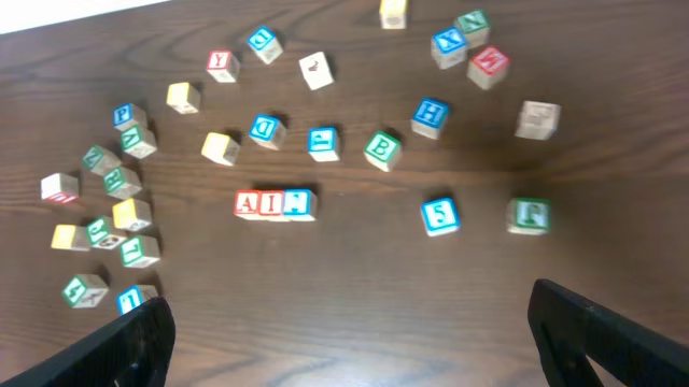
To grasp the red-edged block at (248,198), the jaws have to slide left.
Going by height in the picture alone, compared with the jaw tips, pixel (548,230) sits higher.
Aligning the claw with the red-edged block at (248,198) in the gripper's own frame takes 0.110 m to the left and 0.103 m down.
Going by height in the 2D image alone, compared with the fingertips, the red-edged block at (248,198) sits higher.
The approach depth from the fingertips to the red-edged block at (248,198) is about 0.292 m.
